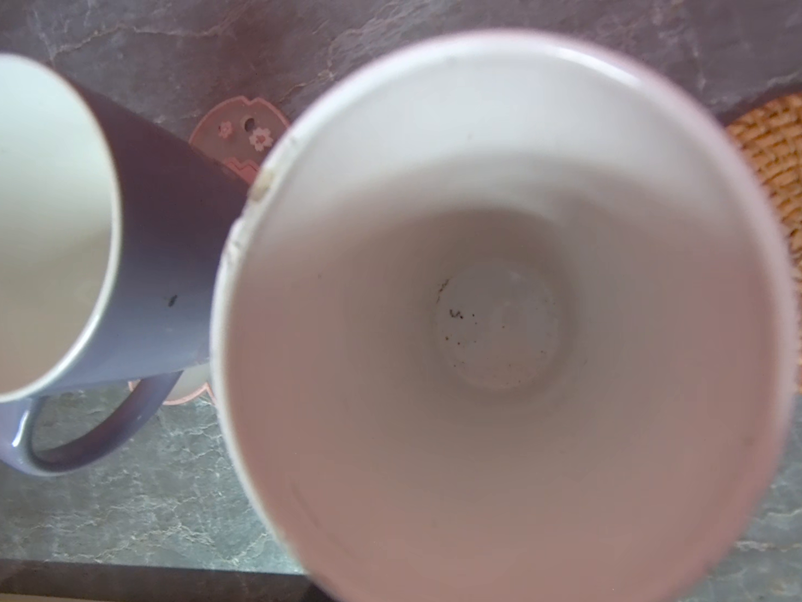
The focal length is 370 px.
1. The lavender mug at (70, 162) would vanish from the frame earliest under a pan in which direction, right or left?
right
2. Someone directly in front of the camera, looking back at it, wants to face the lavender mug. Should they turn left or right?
right
